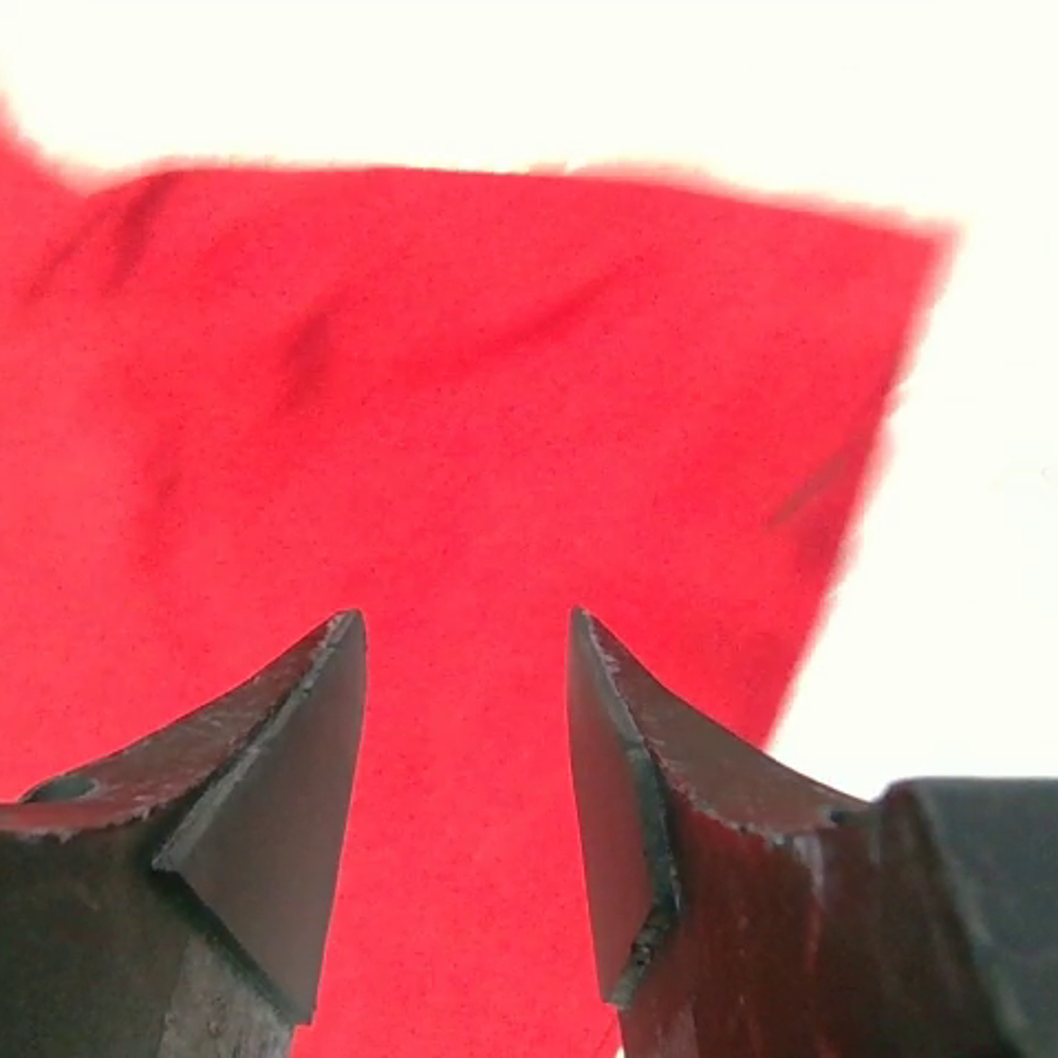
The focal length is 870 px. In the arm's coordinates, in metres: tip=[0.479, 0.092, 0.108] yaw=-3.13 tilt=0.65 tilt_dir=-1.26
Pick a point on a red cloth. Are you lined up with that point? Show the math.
Red cloth: at (106, 439)
Going straight down, the gripper lands at: (552, 507)
Offset right in the image ~ -0.132 m
Offset up in the image ~ 0.015 m
Image right, in the arm's axes = (cos(yaw), sin(yaw)) = (cos(-3.13), sin(-3.13)) = (-1.000, -0.012)
Image up, in the arm's axes = (-sin(yaw), cos(yaw)) = (0.012, -1.000)
Move = offset right * image right + offset up * image up = -0.132 * (-1.000, -0.012) + 0.015 * (0.012, -1.000) = (0.132, -0.013) m
New position = tip + move = (0.479, 0.092) + (0.132, -0.013) = (0.611, 0.079) m
Distance to move = sqrt(0.132**2 + (-0.013)**2) = 0.133 m
Lined up (within 0.02 m)? 0.133 >= 0.02, so no
